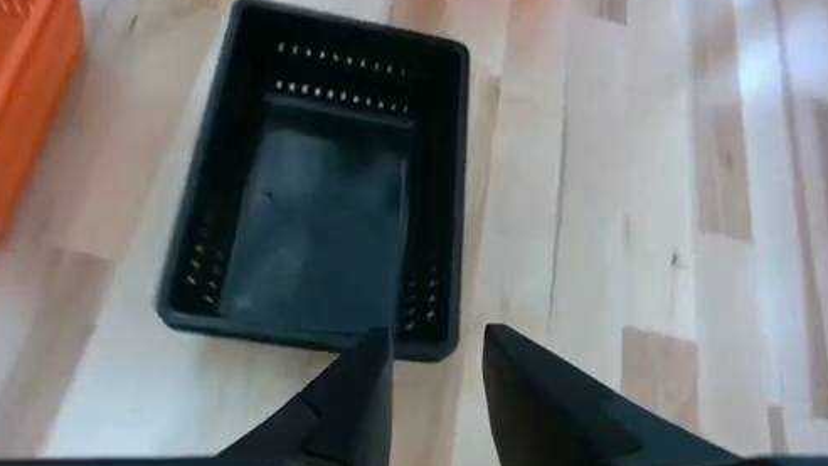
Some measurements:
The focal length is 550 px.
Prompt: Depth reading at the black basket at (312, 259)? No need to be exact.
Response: Roughly 27 centimetres from the viewpoint.

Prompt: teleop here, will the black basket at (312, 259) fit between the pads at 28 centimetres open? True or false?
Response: True

